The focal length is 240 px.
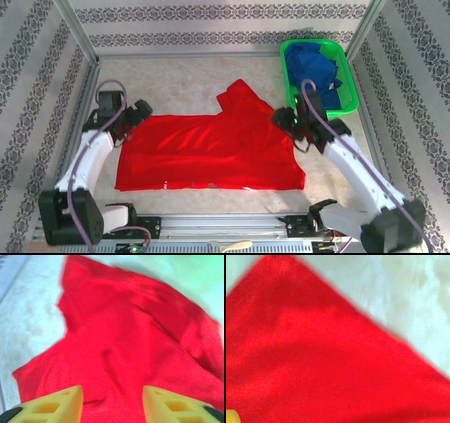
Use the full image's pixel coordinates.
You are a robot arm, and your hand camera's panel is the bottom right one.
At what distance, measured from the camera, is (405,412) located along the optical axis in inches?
10.05

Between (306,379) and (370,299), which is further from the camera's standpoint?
(370,299)

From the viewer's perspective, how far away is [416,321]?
0.891 ft

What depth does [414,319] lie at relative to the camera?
27.1cm

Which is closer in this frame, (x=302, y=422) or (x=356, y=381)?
(x=302, y=422)

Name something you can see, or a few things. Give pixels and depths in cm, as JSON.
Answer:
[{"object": "red cloth", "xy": [318, 372], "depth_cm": 22.3}]

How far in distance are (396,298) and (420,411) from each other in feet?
0.43

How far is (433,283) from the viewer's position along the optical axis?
0.28m

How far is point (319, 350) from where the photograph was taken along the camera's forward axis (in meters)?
0.23

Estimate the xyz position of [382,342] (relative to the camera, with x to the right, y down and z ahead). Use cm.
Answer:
(4.8, 0.3, 25.1)

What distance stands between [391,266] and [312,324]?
0.374 feet

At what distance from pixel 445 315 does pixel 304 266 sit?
0.18 meters

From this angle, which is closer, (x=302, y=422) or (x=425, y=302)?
(x=302, y=422)

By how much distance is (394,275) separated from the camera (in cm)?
26.3

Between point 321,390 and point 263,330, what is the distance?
7.5cm

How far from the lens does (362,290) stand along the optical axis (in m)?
0.25

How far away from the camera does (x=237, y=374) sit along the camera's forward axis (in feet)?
0.65

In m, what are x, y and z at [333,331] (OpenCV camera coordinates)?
(-0.004, -0.007, 0.231)
